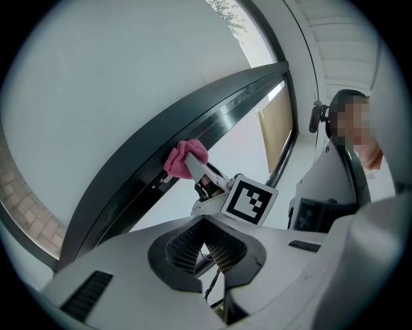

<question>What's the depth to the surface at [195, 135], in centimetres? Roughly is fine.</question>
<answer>26 cm</answer>
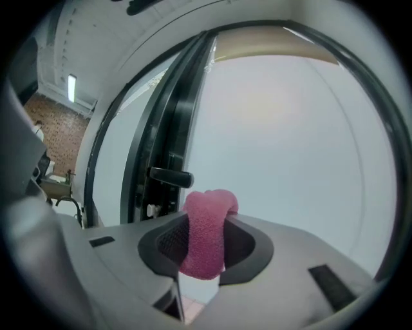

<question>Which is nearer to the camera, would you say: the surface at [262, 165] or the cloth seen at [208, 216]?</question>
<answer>The cloth seen at [208, 216]</answer>
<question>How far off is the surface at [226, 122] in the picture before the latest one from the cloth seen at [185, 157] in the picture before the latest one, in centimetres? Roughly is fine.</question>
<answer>19 cm</answer>
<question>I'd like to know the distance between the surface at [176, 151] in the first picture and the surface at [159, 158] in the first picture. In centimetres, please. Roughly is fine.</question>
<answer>4 cm</answer>
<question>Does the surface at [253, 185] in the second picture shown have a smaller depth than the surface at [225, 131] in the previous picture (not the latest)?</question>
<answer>Yes</answer>
